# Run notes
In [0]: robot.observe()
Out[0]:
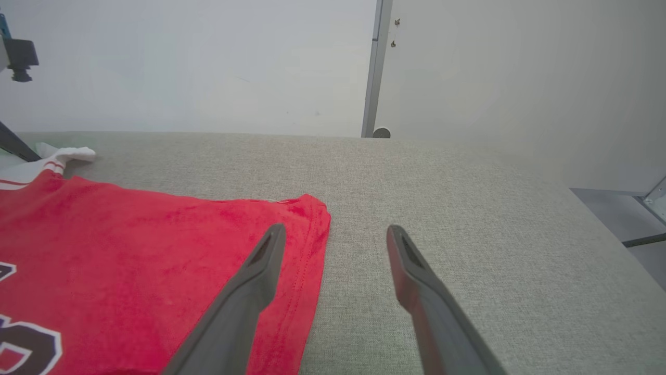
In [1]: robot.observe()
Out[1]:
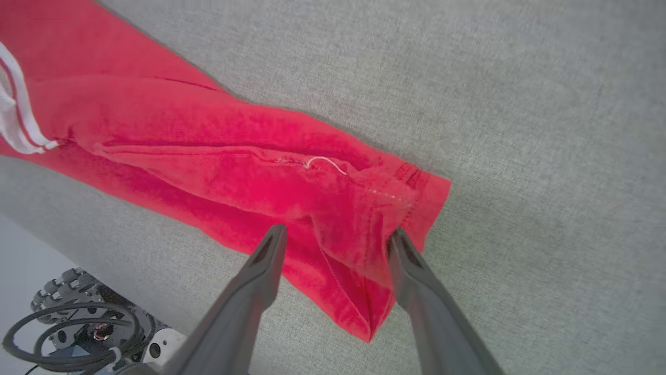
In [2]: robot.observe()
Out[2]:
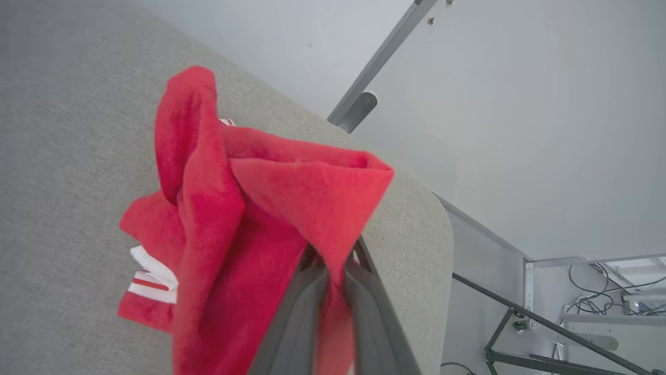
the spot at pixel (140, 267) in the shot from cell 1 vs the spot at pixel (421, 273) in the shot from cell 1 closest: the spot at pixel (421, 273) in the shot from cell 1
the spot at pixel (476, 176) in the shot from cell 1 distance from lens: 0.155 metres
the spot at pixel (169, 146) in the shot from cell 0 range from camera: 0.315 metres
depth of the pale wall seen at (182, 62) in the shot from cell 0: 0.488 metres
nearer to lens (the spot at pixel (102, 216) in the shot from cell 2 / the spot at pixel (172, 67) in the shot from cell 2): the spot at pixel (102, 216) in the shot from cell 2
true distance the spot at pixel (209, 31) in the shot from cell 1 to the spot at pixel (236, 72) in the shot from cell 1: 0.040 metres
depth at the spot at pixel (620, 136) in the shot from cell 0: 0.679 metres
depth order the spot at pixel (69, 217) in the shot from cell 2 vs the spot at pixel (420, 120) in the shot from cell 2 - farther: the spot at pixel (420, 120) in the shot from cell 2
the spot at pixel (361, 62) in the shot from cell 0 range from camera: 0.495 metres
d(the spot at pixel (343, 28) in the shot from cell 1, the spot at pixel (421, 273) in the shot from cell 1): 0.166 metres
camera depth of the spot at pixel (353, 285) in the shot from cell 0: 0.184 metres
